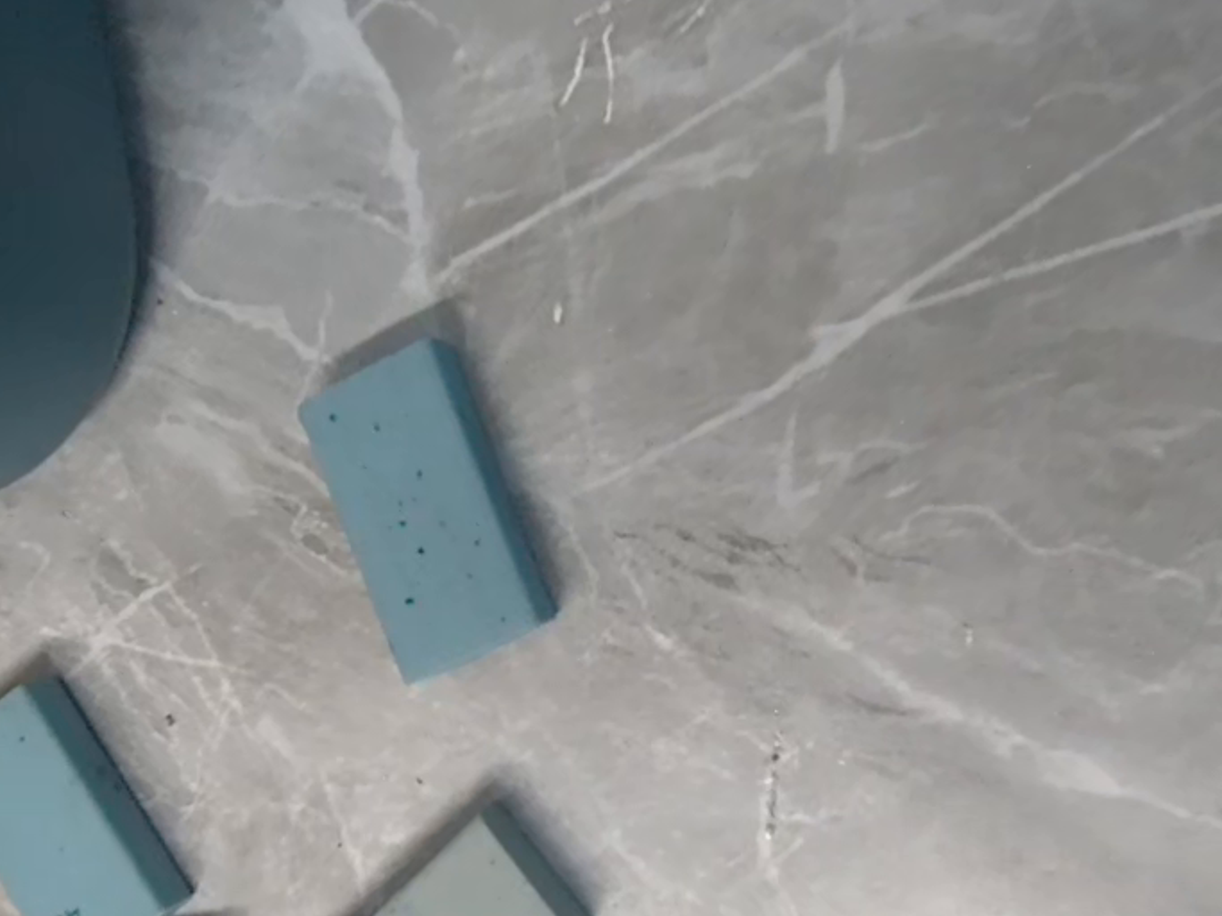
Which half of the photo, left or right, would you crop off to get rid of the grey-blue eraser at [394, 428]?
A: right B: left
B
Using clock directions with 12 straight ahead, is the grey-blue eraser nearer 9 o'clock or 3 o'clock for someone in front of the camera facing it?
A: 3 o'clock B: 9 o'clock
A
